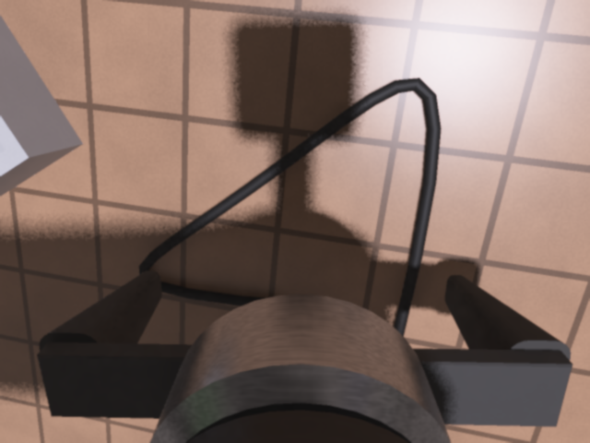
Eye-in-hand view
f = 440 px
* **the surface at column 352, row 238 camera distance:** 6.6in
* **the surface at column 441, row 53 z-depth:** 5.6in
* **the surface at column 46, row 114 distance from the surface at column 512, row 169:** 6.6in
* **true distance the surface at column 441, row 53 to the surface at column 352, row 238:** 2.8in
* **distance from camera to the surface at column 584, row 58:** 5.4in
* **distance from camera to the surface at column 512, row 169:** 5.9in
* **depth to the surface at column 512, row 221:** 6.1in
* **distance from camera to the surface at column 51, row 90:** 6.7in
